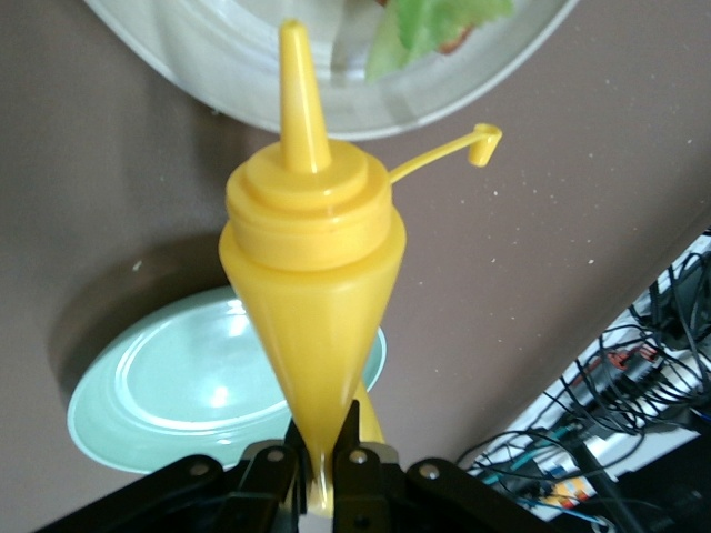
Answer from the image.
- Let me know the depth of the point at (633, 48). Use a full sentence.
- The picture puts the point at (633, 48) at a depth of 240 millimetres.
- Estimate the distance between the camera and the point at (451, 454). Use a full sentence.
- The distance from the camera to the point at (451, 454) is 685 millimetres.
- How far off is the point at (181, 315) from whoever took this picture? Use a full sentence.
- Seen from the camera, the point at (181, 315) lies at a depth of 214 millimetres.
- Depth of the point at (206, 299) minus depth of the point at (328, 223)? Use a full sentence.
- The depth gap between the point at (328, 223) and the farther point at (206, 299) is 131 millimetres.
- If I drew a straight line from the point at (206, 299) to the point at (167, 213), how long would it be? Use a full sentence.
- Measured in 3D, the distance from the point at (206, 299) to the point at (167, 213) is 48 millimetres.
